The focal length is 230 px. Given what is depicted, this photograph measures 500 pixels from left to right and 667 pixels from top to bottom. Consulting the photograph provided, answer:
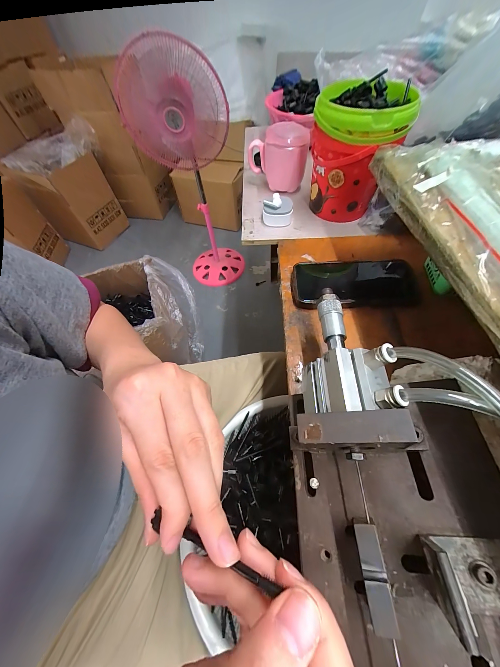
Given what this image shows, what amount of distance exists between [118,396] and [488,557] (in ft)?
0.81

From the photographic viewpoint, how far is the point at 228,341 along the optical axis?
1.14 metres

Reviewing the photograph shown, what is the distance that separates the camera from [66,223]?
1422 millimetres

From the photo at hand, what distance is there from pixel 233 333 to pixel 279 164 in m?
0.78

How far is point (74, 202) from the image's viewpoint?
4.679 ft

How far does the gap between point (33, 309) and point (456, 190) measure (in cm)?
36.6

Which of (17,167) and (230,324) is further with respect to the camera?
(17,167)

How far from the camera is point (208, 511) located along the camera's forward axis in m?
0.11

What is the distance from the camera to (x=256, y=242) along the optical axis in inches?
16.34

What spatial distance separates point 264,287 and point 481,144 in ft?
3.53

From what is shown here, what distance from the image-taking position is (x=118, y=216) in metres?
1.56

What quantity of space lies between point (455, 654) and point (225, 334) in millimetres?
1051

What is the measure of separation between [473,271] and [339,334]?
10.2 cm

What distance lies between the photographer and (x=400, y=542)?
16.7 centimetres

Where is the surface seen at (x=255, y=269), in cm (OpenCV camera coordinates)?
(3.3, -37.4, 136.2)

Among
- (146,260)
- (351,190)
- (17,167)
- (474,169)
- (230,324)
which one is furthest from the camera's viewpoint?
(17,167)

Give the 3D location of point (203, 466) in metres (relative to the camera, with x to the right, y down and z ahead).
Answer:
(-0.024, 0.068, 0.120)

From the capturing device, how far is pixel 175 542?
0.375ft

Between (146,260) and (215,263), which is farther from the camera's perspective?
(215,263)

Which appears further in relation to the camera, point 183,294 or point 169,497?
point 183,294

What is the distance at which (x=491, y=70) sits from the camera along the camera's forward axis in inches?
12.33

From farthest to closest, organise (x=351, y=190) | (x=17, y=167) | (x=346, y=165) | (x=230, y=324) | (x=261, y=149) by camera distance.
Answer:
1. (x=17, y=167)
2. (x=230, y=324)
3. (x=261, y=149)
4. (x=351, y=190)
5. (x=346, y=165)

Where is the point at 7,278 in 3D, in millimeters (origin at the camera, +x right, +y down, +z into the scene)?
(-183, -42, 176)
